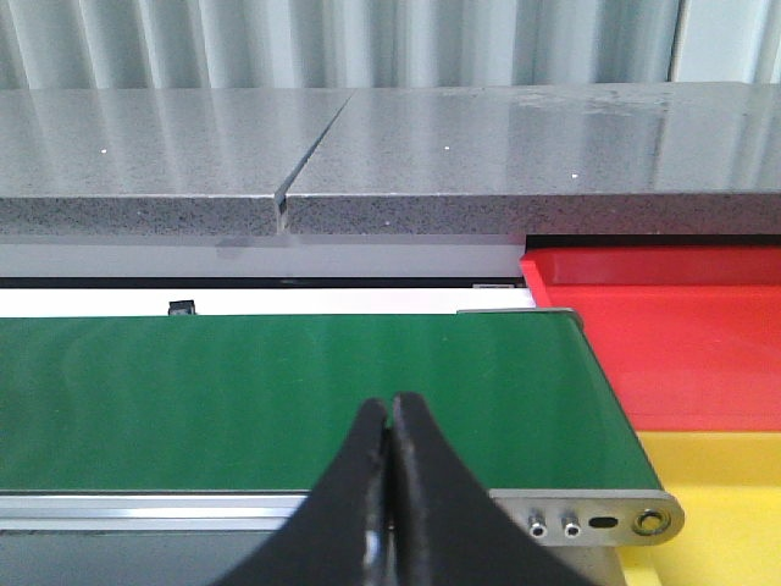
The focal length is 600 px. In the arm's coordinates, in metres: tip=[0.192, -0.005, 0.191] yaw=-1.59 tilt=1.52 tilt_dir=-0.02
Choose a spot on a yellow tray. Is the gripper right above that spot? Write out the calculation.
Yellow tray: pixel (723, 476)
Going straight down, the gripper lands: below the picture
Offset right in the picture ≈ 0.177 m
Offset up in the picture ≈ 0.167 m
Picture right, in the arm's axes = (cos(yaw), sin(yaw)) = (cos(-1.59), sin(-1.59)) = (-0.019, -1.000)
Picture up, in the arm's axes = (-sin(yaw), cos(yaw)) = (1.000, -0.019)
Move = offset right * picture right + offset up * picture up = 0.177 * (-0.019, -1.000) + 0.167 * (1.000, -0.019) = (0.164, -0.180) m
Goal = tip + move = (0.192, -0.005) + (0.164, -0.180) = (0.356, -0.185) m
Length of the move = sqrt(0.164^2 + (-0.180)^2) = 0.244 m
Lined up (within 0.02 m)? 0.244 >= 0.02, so no
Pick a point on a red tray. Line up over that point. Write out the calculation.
Red tray: pixel (681, 320)
Going straight down, the gripper lands: below the picture
Offset right in the picture ≈ 0.233 m
Offset up in the picture ≈ 0.349 m
Picture right, in the arm's axes = (cos(yaw), sin(yaw)) = (cos(-1.59), sin(-1.59)) = (-0.019, -1.000)
Picture up, in the arm's axes = (-sin(yaw), cos(yaw)) = (1.000, -0.019)
Move = offset right * picture right + offset up * picture up = 0.233 * (-0.019, -1.000) + 0.349 * (1.000, -0.019) = (0.345, -0.240) m
Goal = tip + move = (0.192, -0.005) + (0.345, -0.240) = (0.537, -0.245) m
Length of the move = sqrt(0.345^2 + (-0.240)^2) = 0.420 m
Lined up before the move (within 0.02 m)? 0.420 >= 0.02, so no
